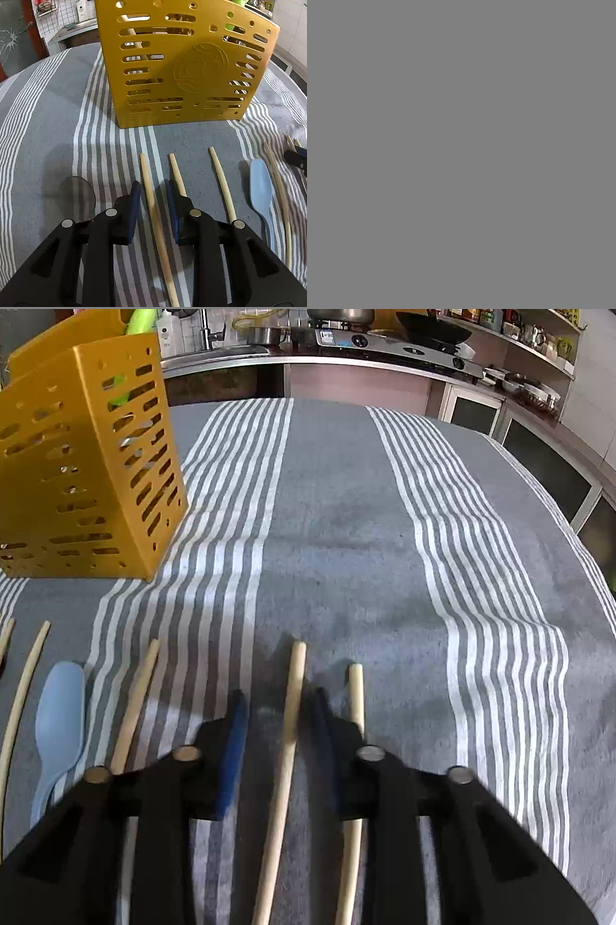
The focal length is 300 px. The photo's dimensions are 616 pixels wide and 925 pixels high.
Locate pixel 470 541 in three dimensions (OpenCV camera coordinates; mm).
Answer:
(112, -51, 180)

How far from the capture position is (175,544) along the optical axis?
0.166 m

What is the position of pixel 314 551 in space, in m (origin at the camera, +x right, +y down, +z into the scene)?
(0.004, -0.035, 0.163)

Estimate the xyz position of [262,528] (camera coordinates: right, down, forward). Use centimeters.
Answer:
(-2.6, -5.3, 17.4)

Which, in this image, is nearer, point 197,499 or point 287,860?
point 287,860

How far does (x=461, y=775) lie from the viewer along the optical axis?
0.221ft

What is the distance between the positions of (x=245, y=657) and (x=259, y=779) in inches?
2.08

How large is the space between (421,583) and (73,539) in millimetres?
194

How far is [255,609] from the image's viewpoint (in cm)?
14.1

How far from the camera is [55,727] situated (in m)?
0.095

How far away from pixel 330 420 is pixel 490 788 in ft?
1.109

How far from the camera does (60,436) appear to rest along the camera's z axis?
0.076 m

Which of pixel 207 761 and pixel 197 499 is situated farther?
pixel 197 499

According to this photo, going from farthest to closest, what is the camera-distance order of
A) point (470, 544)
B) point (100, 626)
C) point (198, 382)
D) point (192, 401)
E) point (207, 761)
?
point (192, 401), point (198, 382), point (470, 544), point (100, 626), point (207, 761)

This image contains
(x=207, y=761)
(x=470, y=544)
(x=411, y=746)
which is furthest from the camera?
(x=470, y=544)

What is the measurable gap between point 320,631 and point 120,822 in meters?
0.109

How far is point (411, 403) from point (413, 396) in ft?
0.104

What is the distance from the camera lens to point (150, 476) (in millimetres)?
131

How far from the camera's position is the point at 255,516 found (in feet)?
0.592

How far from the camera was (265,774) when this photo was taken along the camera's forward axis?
4.11 inches

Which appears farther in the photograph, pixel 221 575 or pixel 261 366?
pixel 261 366

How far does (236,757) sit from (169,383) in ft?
3.278

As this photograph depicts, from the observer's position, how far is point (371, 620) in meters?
0.140
